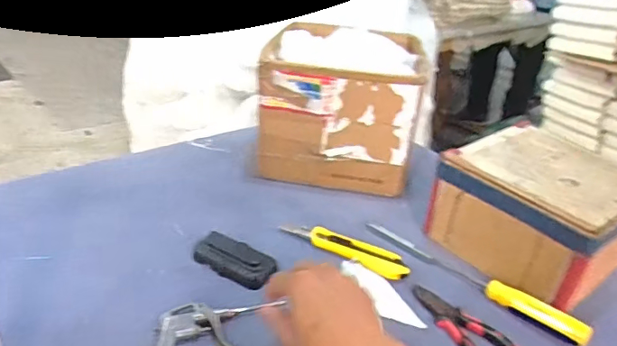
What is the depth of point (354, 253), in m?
0.666
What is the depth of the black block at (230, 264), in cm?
63.3
